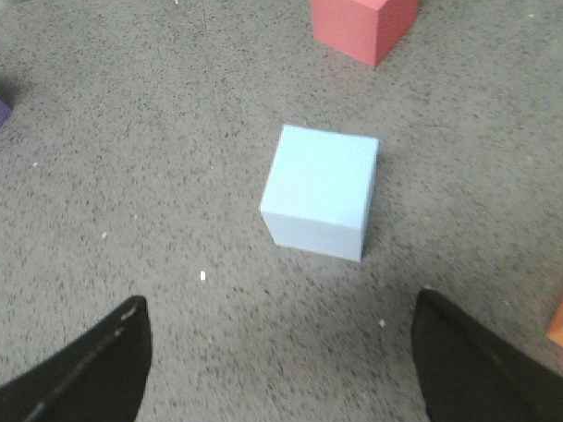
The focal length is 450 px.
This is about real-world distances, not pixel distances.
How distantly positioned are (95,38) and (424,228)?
1.114 ft

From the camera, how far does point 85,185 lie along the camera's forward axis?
0.359m

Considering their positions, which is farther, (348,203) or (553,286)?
(553,286)

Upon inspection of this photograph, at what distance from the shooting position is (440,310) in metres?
0.102

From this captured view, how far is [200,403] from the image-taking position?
0.285 metres

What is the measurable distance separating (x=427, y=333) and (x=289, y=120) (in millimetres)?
272

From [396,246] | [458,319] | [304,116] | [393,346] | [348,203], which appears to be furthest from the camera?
[304,116]

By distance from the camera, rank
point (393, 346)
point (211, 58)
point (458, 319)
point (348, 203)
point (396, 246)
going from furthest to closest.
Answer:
1. point (211, 58)
2. point (396, 246)
3. point (393, 346)
4. point (348, 203)
5. point (458, 319)

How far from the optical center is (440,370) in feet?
0.330

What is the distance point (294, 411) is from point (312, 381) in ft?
0.064

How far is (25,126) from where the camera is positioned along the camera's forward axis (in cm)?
39.1

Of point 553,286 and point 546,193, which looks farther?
point 546,193

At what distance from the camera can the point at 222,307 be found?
1.005ft

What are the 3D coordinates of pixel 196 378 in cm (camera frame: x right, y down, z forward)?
(-5.4, 10.5, 29.1)

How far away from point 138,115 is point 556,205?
12.60 inches

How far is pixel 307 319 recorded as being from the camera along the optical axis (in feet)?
0.970

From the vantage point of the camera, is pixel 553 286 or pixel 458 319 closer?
pixel 458 319

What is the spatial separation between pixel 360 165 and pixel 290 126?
0.051 meters

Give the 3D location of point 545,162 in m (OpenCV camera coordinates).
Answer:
(0.182, -0.033, 0.316)

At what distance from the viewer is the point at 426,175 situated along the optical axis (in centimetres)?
32.4

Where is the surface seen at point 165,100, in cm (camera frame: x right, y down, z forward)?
(-9.7, -9.3, 38.3)

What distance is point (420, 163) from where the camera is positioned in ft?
1.077

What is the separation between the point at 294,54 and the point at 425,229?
0.606 feet
